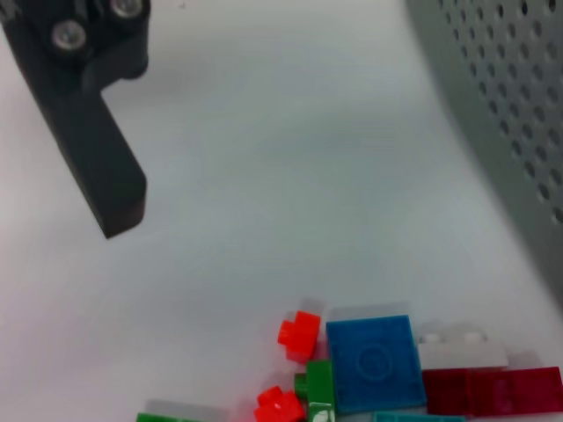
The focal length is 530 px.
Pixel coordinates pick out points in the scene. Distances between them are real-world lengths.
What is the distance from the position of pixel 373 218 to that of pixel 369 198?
1.0 cm

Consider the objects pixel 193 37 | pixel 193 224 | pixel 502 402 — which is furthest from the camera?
pixel 193 37

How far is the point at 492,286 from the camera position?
22.0cm

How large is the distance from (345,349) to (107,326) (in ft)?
0.308

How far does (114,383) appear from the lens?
0.203m

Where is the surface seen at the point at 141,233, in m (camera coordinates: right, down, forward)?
(-0.063, 0.008, 0.231)

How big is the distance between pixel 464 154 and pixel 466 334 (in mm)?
81

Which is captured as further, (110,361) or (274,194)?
(274,194)

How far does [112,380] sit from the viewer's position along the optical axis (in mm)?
203

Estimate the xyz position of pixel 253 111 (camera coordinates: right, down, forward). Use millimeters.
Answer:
(-16, -51, 262)

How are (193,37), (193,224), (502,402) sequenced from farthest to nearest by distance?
(193,37), (193,224), (502,402)

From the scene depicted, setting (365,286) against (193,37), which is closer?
(365,286)

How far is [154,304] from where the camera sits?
217 millimetres

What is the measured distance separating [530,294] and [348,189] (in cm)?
8.6

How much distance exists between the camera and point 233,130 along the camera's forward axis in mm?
256

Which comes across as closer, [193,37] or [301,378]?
[301,378]

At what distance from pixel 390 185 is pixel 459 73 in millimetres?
55

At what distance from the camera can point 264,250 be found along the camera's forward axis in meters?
0.227

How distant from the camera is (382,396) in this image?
7.55 inches

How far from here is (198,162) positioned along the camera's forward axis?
0.814ft

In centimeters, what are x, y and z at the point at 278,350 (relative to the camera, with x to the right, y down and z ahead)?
(-0.3, 5.3, 20.8)

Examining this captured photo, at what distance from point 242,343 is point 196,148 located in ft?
0.314

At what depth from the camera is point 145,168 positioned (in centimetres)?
24.6
